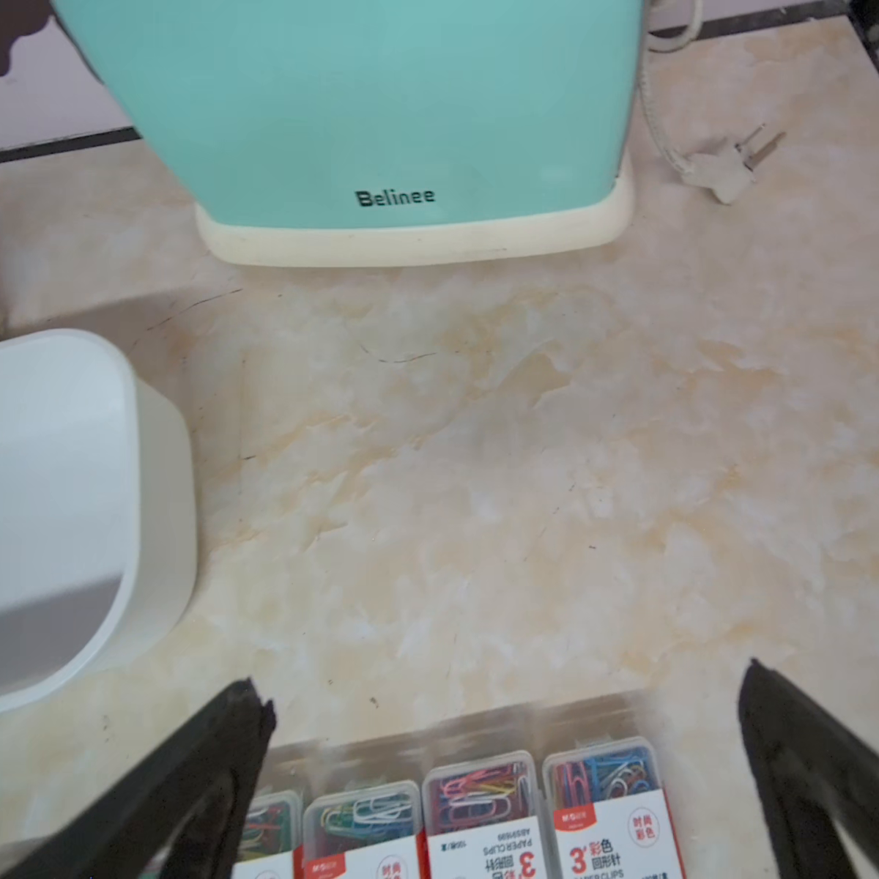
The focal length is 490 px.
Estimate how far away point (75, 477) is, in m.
0.296
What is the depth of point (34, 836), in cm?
24.2
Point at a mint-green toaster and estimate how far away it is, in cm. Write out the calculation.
Location: (365, 132)
Opposite edges: (141, 132), (625, 132)
Span in pixels = 625 - 141 = 484 px
Real span: about 24.5 cm
Distance from the camera = focal length * real span / span in pixels = 490 * 24.5 / 484 = 24.8 cm
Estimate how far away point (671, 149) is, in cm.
29.4
